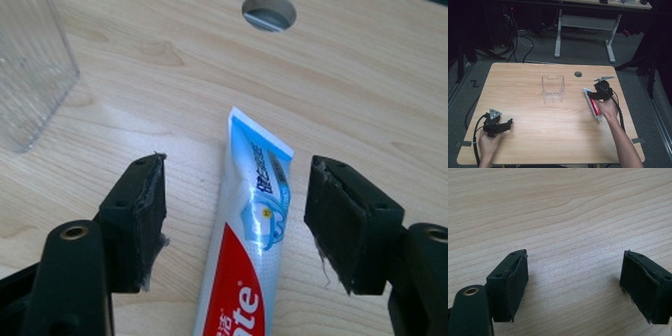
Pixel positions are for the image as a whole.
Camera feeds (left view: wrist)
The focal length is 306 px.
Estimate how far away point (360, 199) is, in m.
0.076
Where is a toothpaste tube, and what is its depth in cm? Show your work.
Location: (251, 237)
Edges: (215, 222), (283, 233)
Span in pixels = √((283 - 215)² + (233 - 222)²) = 69 px
Actual span ≈ 3.8 cm
Distance = focal length × actual span / span in pixels = 306 × 3.8 / 69 = 16.9 cm
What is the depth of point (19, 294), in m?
0.066
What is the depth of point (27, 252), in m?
0.183
